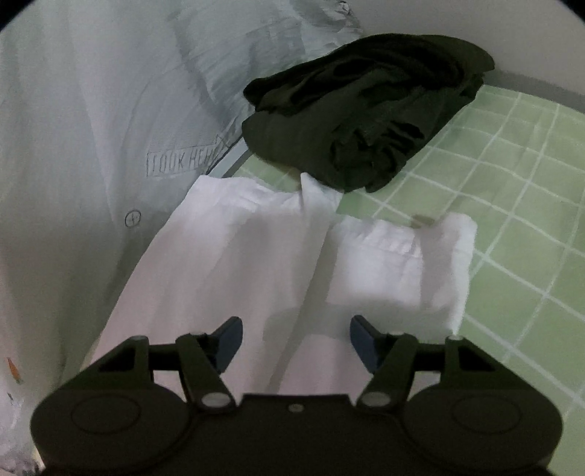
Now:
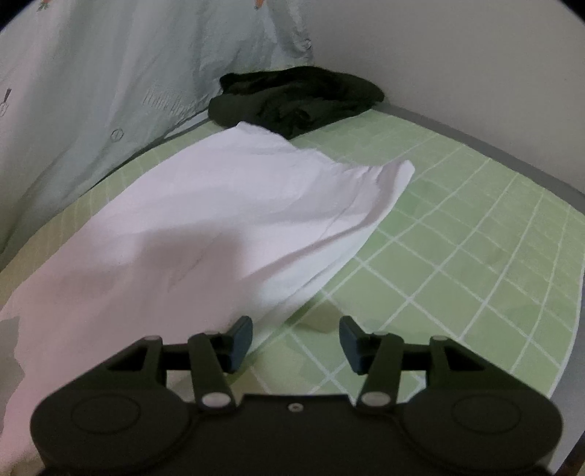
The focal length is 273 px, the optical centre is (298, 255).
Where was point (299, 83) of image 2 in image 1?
[379, 71]
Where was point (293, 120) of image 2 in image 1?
[390, 145]
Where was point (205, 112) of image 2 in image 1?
[241, 142]
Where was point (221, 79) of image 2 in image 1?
[246, 91]
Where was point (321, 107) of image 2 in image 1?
[431, 106]
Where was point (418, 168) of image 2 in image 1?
out of view
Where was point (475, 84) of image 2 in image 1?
out of view
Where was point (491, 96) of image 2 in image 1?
out of view
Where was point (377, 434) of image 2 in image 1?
on the gripper
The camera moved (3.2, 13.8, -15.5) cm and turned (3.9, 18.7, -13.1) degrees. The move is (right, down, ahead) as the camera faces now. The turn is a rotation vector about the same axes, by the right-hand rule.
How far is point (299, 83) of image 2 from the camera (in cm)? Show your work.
Match in image 1: (379, 71)
Lens distortion: too large to triangulate
Depth ≈ 35.4 cm
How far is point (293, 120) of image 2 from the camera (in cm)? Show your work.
Match in image 1: (390, 145)
Lens distortion: too large to triangulate
Depth ≈ 37.1 cm
